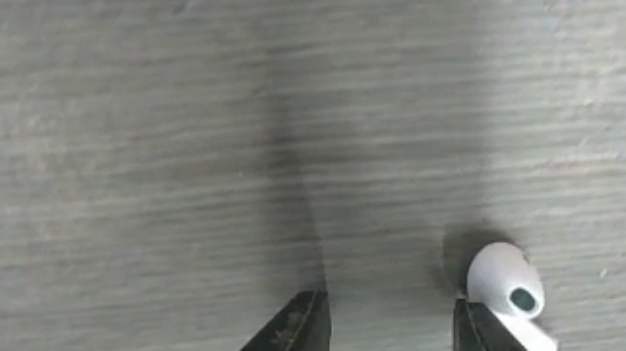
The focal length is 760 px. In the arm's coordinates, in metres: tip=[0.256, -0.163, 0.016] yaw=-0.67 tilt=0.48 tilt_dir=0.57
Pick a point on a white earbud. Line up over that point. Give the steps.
White earbud: at (502, 280)
Where the gripper would land: (383, 299)
Offset right in the picture ~ 0.021 m
Offset up in the picture ~ 0.007 m
Picture right, in the arm's axes = (cos(yaw), sin(yaw)) = (cos(-0.67), sin(-0.67)) = (0.784, -0.621)
Picture up, in the arm's axes = (-sin(yaw), cos(yaw)) = (0.621, 0.784)
Move = offset right * picture right + offset up * picture up = 0.021 * (0.784, -0.621) + 0.007 * (0.621, 0.784) = (0.021, -0.008) m
Goal = tip + move = (0.256, -0.163) + (0.021, -0.008) = (0.277, -0.171) m
Length of the move = sqrt(0.021**2 + (-0.008)**2) = 0.022 m
Lined up to begin with (within 0.02 m)? 0.022 >= 0.02, so no
